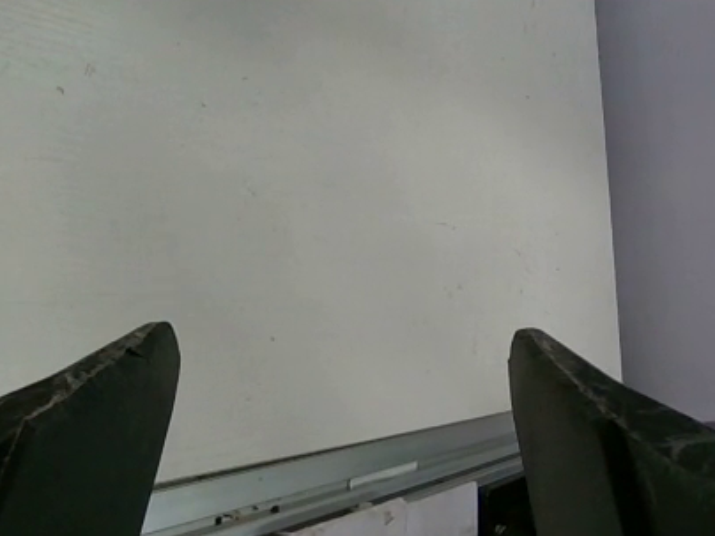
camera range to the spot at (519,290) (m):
0.634
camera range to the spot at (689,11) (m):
0.819
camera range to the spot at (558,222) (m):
0.707
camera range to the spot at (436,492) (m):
0.511
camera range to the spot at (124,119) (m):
0.349
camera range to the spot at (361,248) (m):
0.476
